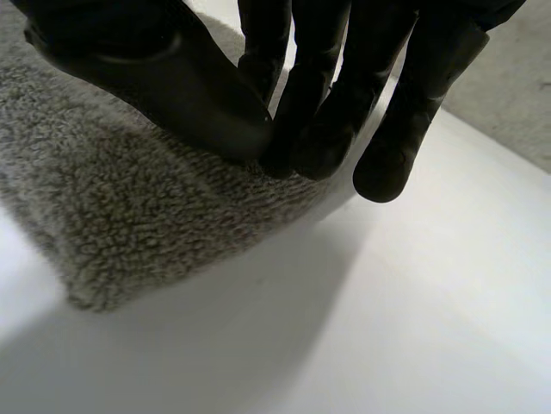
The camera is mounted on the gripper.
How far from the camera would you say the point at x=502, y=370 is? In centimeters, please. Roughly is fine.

16cm

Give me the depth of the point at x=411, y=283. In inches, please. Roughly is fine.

7in

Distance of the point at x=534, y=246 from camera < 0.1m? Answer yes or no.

no

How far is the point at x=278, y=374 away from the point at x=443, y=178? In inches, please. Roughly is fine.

11in

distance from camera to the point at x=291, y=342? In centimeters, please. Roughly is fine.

12cm

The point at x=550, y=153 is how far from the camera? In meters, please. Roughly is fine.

0.57m

